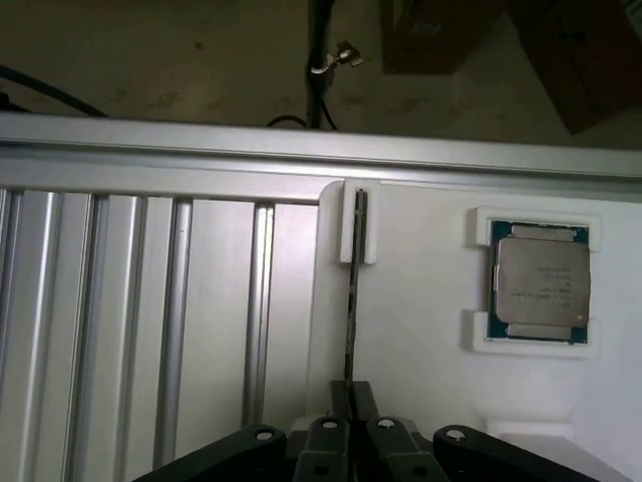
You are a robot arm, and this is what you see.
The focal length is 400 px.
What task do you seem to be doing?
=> Handling computer parts in a holder
Could you check if the processor chip located at x=539, y=290 is closer to the camera than 20 cm? (Y/N)
=> Y
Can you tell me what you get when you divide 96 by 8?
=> Dividing 96 by 8 gives 12.
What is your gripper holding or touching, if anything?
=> Apparently a thin, dark upright board
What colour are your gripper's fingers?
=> Your question is about my gripper's fingers, and they are black.
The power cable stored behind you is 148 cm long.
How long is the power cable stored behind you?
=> The power cable is 148 cm long.
